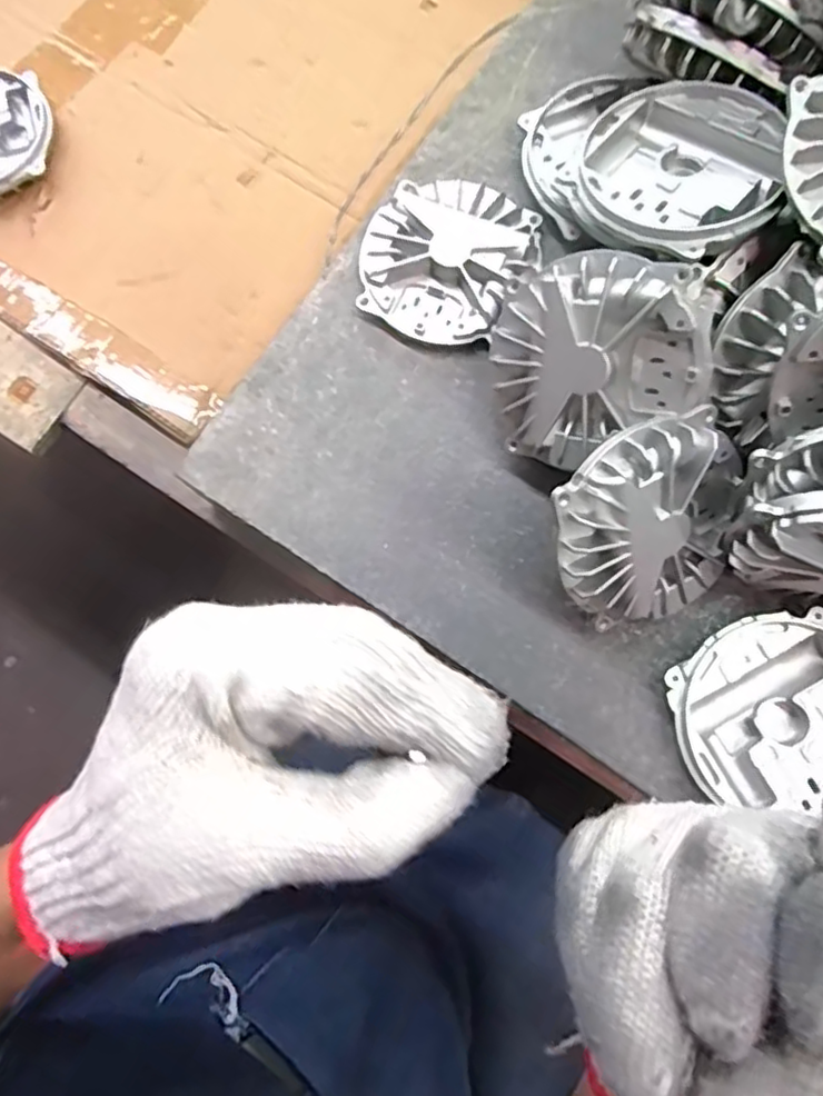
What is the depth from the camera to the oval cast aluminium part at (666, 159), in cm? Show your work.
Opposite edges: (576, 171), (782, 171)
Physical size across the view ≈ 10.9 cm
Apparent size = 782 − 576 = 206 px
Focal length ≈ 700 px
Distance from the camera = focal length × physical size / apparent size = 700 × 10.9 / 206 = 37.0 cm
